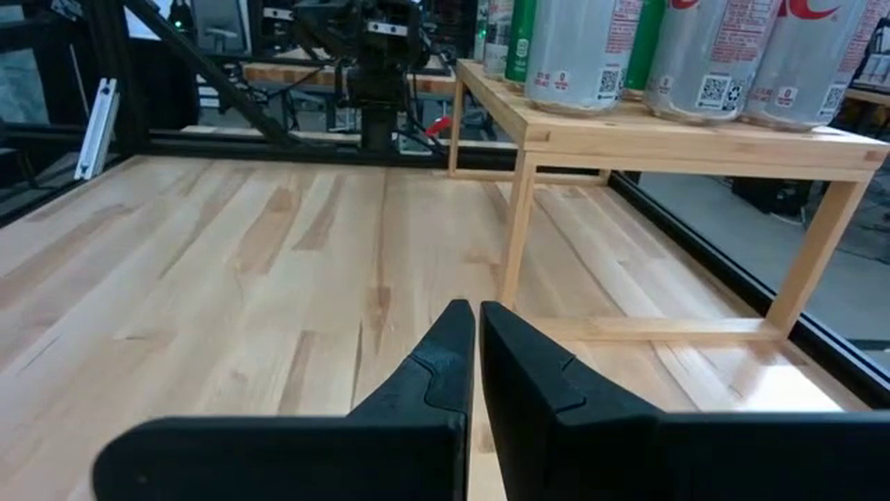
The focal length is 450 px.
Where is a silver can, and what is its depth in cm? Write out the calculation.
Pixel: (823, 29)
Edges: (770, 43), (853, 73)
Size in pixels = sqrt((853 - 770)^2 + (73 - 43)^2) = 88 px
Real size ≈ 5.8 cm
Depth = focal length * real size / size in pixels = 450 * 5.8 / 88 = 29.7 cm
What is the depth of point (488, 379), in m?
0.094
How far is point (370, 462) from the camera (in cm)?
3.5
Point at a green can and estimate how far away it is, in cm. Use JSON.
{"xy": [518, 39], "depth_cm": 36.4}
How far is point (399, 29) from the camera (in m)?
0.511
